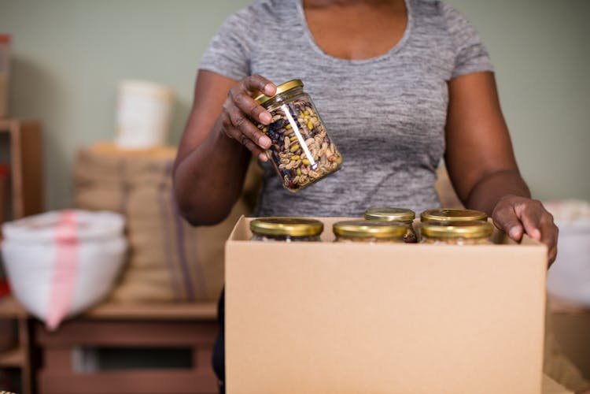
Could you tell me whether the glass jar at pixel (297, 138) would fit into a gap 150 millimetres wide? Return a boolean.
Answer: true
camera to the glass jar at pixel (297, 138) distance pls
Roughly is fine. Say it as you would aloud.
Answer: one thousand seventy-one millimetres
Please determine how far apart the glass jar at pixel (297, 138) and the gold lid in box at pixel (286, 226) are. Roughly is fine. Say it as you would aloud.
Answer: one hundred thirty millimetres
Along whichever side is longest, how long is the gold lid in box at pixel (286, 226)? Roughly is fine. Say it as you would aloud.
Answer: seventy-three millimetres
